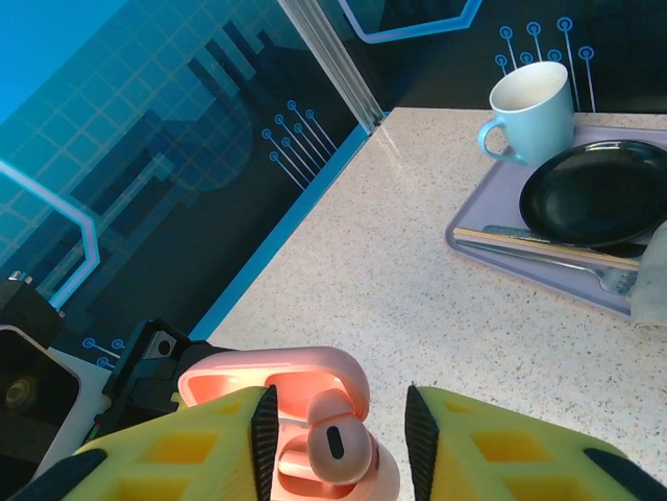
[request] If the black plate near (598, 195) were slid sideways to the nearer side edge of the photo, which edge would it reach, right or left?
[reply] Right.
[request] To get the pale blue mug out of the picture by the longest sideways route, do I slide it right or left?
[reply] Left.
